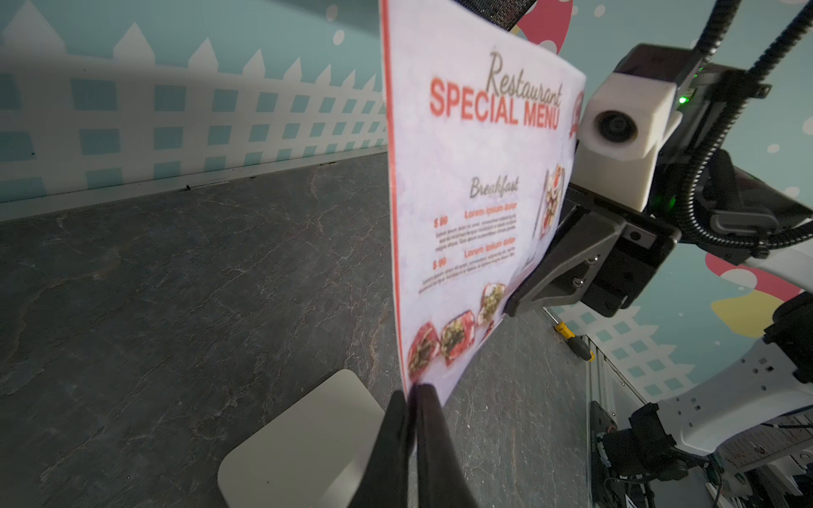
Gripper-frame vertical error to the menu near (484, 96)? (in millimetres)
Up 87 millimetres
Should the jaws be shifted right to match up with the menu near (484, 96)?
Yes
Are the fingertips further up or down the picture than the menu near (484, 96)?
Down
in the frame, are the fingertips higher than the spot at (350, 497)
Yes
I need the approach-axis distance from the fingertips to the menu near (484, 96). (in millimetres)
24 millimetres
